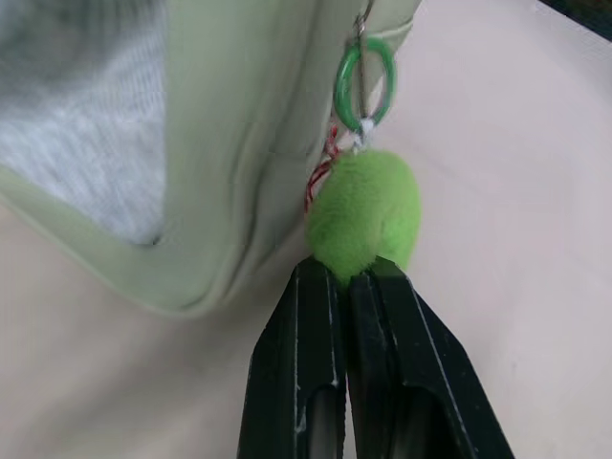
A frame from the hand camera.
**Question:** Estimate the camera's range to the green plush keychain.
**Answer:** 8.3 cm

